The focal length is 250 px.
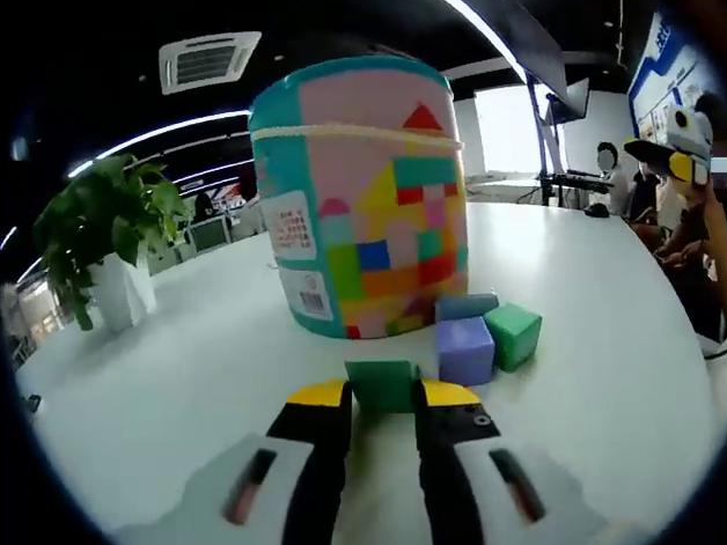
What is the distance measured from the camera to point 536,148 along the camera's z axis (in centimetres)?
315.0

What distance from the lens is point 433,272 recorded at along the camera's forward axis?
17.2cm

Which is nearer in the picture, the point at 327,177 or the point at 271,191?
the point at 327,177

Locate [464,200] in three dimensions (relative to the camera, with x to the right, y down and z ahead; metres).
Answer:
(0.082, -0.059, 0.182)

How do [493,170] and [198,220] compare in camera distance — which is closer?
[198,220]

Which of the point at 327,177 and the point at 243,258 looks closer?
the point at 327,177

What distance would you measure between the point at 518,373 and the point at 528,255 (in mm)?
225

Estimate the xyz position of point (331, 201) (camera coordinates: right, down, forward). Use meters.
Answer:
(-0.020, -0.044, 0.148)

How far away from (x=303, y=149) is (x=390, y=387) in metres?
0.146

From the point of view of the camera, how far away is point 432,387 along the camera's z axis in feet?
0.316

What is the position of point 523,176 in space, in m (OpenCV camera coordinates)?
(2.941, -1.807, 3.555)

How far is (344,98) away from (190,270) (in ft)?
2.254

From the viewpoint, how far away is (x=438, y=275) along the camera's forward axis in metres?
0.175

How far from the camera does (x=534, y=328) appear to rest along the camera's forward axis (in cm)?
11.5

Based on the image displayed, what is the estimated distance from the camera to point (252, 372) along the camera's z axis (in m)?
0.163

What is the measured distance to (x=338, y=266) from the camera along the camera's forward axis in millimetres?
164

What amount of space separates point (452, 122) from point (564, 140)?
4.692m

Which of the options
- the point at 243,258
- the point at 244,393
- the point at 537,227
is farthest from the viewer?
the point at 243,258

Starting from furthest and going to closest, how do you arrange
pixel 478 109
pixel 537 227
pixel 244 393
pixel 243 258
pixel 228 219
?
pixel 478 109, pixel 228 219, pixel 243 258, pixel 537 227, pixel 244 393

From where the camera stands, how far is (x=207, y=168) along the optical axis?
15.855ft

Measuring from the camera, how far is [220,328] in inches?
9.32

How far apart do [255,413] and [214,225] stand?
254.9 cm

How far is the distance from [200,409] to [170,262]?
306.0cm
